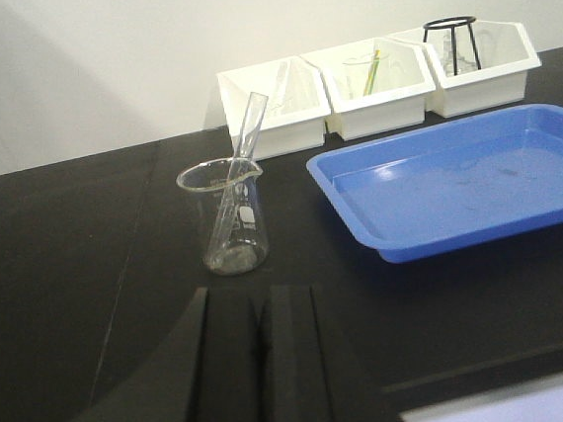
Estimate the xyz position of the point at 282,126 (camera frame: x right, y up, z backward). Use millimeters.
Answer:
(2, 126, -714)

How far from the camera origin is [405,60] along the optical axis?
76.4cm

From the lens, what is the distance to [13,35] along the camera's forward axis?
86.3 cm

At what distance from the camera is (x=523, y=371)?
0.335 meters

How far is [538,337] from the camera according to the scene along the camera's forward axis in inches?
13.41

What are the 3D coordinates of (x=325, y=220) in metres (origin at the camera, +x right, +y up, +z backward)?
(0.048, -0.011, -0.539)

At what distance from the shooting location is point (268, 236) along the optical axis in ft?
1.740

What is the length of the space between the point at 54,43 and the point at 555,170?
0.836 metres

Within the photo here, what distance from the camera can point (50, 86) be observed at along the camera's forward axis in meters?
0.907

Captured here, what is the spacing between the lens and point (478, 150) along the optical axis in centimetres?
62.5

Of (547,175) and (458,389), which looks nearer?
(458,389)

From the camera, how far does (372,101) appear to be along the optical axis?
719 millimetres

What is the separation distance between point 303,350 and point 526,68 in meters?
0.770

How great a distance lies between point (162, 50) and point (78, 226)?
422mm

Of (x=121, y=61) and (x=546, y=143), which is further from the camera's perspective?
(x=121, y=61)

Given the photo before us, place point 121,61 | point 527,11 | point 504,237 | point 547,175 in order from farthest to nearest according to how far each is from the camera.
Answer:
1. point 527,11
2. point 121,61
3. point 547,175
4. point 504,237

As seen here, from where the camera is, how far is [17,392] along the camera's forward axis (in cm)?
37.7

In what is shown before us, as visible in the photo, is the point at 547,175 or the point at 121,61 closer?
the point at 547,175

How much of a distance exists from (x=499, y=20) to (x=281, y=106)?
1.577ft

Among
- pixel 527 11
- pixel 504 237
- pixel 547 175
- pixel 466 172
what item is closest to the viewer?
pixel 504 237

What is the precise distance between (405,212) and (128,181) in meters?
0.464

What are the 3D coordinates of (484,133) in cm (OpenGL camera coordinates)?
(26.3, 10.1, -64.6)

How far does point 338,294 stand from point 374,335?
59 mm
